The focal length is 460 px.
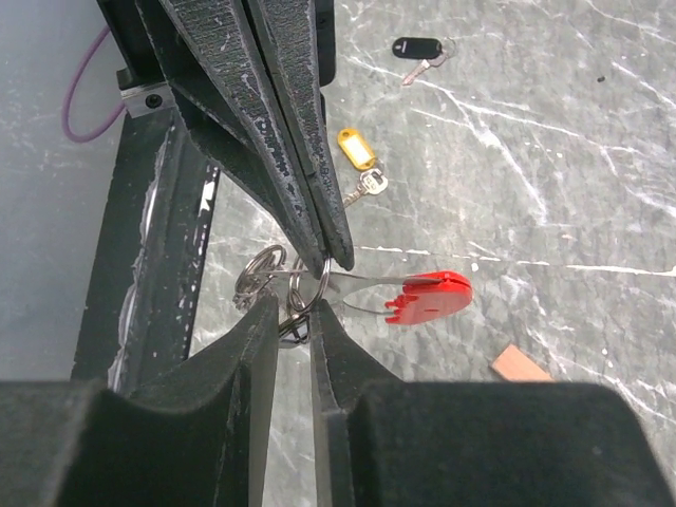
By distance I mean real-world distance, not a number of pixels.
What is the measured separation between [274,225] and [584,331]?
0.288 m

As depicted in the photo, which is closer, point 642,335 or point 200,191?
point 642,335

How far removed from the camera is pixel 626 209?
408 mm

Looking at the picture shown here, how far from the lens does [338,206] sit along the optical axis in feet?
0.402

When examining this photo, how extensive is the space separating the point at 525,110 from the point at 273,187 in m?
0.379

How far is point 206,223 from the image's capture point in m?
0.456

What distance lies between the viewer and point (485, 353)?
399 mm

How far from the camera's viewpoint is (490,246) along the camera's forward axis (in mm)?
416

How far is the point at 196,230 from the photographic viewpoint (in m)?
0.455

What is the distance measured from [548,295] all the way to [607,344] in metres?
0.059

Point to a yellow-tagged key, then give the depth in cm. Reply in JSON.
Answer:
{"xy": [358, 150], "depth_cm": 44.5}

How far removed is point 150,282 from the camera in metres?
0.447

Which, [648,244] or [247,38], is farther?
[648,244]

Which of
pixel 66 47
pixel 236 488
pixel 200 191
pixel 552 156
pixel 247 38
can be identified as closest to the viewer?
pixel 236 488

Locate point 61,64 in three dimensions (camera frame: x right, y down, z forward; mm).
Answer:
(-327, -223, 517)

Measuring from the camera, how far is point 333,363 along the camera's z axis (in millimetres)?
90

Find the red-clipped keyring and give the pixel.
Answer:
(429, 298)

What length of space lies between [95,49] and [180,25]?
1.674ft

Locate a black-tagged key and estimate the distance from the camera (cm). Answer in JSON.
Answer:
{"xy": [415, 48], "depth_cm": 46.3}

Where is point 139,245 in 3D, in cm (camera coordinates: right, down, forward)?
(-20.3, -0.8, 45.6)
